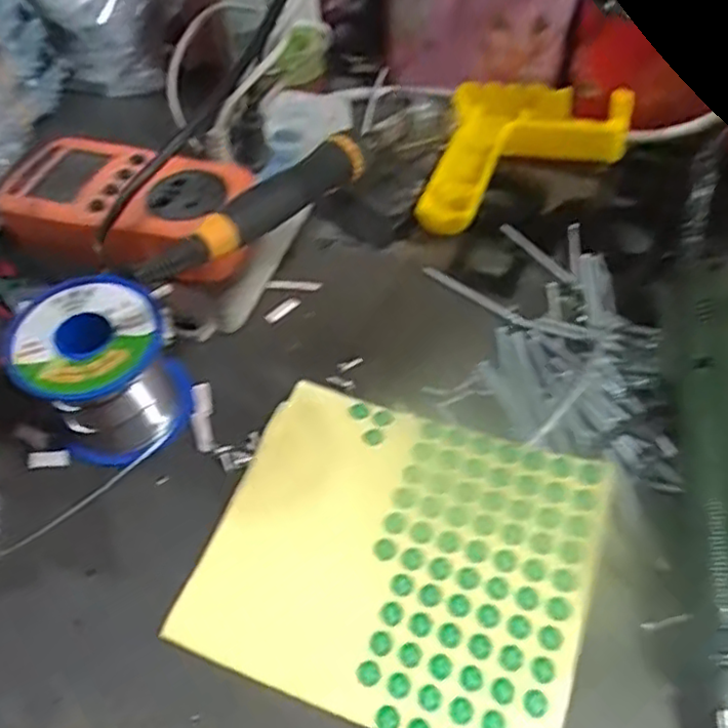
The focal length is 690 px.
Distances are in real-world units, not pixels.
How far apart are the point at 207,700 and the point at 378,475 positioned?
11.3 cm

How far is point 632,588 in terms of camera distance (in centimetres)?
27.7

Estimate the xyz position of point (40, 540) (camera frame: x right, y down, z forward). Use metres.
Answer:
(-0.143, 0.078, 0.304)

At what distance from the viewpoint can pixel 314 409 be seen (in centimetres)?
33.2

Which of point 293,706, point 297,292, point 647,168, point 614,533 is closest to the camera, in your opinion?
point 293,706

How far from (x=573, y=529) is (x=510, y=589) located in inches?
1.48

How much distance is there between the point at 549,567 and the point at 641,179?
0.954 ft

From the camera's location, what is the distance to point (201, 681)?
0.872 ft

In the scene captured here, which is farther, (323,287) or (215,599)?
(323,287)

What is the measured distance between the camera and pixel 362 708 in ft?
0.836

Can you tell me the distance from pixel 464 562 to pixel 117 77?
0.486m

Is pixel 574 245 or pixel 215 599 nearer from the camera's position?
pixel 215 599

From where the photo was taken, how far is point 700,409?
11.64 inches

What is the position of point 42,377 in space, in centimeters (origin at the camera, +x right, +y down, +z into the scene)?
(-13.4, 0.6, 28.6)

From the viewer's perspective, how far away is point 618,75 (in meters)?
0.456

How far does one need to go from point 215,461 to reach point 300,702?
116mm

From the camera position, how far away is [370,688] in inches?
10.18

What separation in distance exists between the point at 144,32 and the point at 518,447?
0.463m

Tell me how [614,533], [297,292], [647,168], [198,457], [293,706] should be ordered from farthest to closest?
[647,168] > [297,292] > [198,457] > [614,533] > [293,706]

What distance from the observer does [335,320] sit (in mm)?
384

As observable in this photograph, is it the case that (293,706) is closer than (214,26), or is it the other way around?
(293,706)

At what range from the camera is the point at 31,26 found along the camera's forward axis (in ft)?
1.698

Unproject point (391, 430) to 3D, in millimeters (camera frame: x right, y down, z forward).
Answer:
(13, 31, 324)
